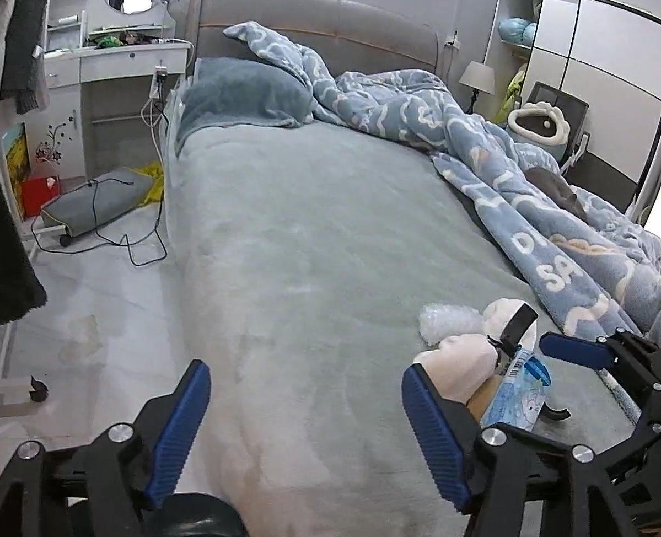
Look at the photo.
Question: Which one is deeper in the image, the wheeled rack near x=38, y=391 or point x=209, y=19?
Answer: Point x=209, y=19.

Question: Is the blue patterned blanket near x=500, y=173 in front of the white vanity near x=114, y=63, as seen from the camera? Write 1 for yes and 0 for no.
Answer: 1

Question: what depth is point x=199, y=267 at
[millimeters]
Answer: 433 millimeters.

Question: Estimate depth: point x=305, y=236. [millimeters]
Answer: 422 millimeters.

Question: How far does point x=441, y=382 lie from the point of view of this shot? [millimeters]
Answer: 223 millimeters.

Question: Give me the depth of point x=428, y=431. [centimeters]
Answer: 8.6 centimeters.

